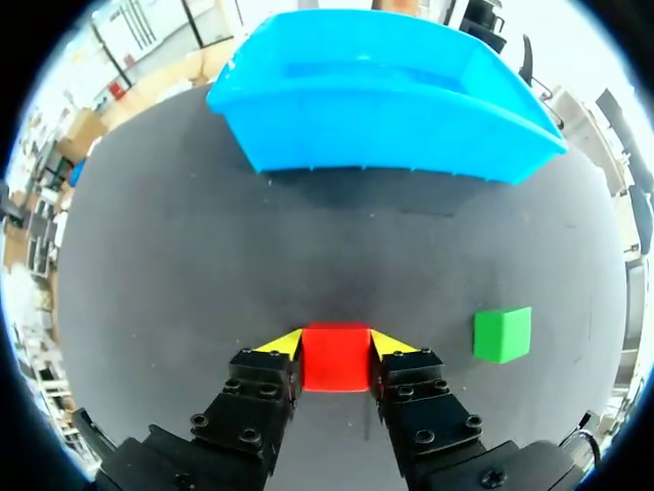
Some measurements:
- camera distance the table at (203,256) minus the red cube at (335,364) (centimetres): 3.3
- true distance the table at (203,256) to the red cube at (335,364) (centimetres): 10.3
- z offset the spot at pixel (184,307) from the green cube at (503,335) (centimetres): 2.6
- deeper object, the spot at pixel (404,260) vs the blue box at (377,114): spot at pixel (404,260)
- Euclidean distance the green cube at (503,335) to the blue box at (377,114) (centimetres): 13.4
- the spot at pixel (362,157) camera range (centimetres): 12.5
